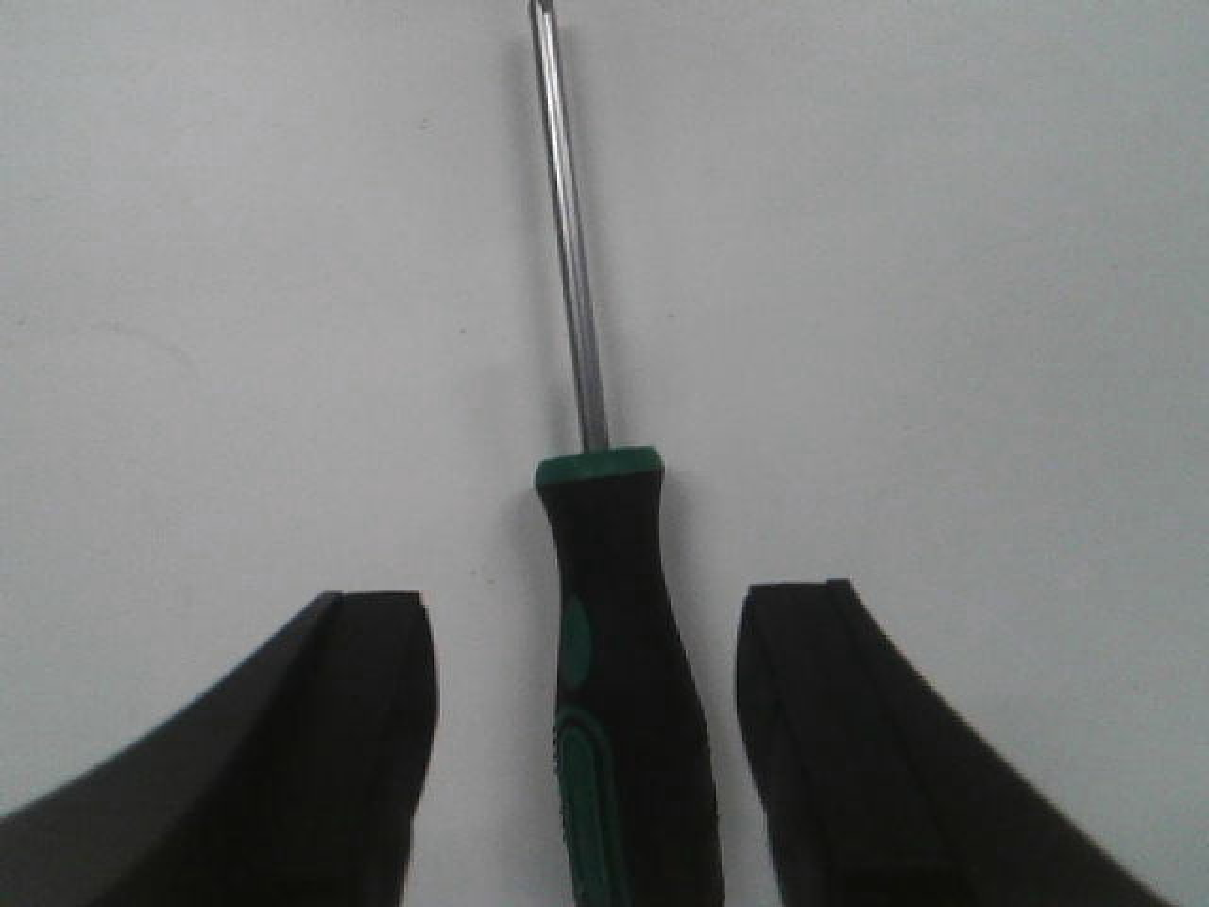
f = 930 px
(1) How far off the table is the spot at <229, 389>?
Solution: 0.0 centimeters.
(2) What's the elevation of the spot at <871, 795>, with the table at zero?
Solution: 13.8 centimeters.
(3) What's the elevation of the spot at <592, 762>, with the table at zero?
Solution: 3.4 centimeters.
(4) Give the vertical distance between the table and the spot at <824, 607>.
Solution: 11.1 centimeters.
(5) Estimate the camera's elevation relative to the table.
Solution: 21.3 centimeters.
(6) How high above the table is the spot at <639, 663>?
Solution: 3.2 centimeters.
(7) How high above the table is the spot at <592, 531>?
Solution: 2.9 centimeters.
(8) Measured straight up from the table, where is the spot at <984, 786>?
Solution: 13.8 centimeters.
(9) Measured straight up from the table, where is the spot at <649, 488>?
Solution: 2.5 centimeters.
